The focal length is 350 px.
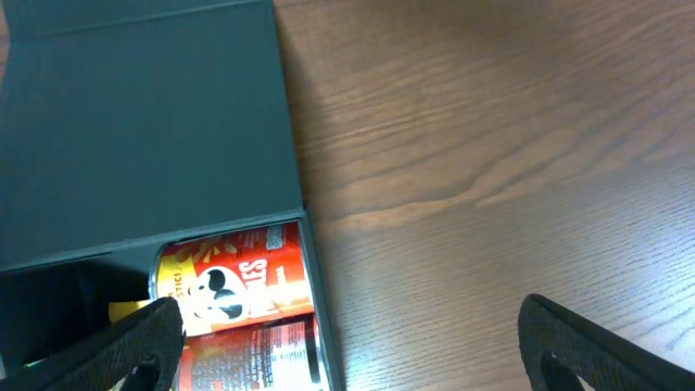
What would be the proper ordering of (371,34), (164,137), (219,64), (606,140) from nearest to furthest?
(164,137) < (219,64) < (371,34) < (606,140)

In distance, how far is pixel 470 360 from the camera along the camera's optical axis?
31.4cm

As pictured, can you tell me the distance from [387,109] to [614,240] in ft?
0.777

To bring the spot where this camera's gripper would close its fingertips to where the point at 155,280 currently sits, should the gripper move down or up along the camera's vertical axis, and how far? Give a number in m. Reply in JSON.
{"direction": "down", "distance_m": 0.021}

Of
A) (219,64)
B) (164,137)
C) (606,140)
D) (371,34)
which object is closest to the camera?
(164,137)

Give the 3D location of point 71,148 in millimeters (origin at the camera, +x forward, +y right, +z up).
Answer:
(231, -181, 30)

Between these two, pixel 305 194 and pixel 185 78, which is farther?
pixel 305 194

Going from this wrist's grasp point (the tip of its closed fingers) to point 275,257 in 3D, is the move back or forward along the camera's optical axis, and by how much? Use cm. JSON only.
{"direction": "forward", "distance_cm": 13.3}

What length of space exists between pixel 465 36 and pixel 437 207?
0.473 ft

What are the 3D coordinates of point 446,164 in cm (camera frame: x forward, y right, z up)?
(29.7, 8.6, 2.4)

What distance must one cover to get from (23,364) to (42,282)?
5.3cm

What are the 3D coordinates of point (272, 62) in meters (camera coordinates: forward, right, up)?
(0.253, -0.052, 0.094)

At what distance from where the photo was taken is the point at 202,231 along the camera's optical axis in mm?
209

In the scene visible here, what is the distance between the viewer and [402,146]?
293 millimetres

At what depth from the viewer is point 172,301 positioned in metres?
0.090

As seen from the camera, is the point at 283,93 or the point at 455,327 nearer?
the point at 283,93

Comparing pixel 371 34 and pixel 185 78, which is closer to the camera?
pixel 185 78

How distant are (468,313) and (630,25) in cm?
28.4

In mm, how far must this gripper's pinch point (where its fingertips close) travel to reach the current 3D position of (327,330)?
167

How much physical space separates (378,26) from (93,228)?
24.8cm

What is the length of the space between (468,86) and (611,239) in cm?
19.0

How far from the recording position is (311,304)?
235 mm

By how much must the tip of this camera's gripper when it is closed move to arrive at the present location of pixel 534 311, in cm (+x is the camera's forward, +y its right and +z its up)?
(-0.8, 4.7, 0.6)

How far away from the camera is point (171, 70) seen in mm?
252

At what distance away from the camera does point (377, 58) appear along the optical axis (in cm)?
28.6

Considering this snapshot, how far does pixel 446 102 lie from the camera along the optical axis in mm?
293

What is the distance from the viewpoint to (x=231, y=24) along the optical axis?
0.267 meters
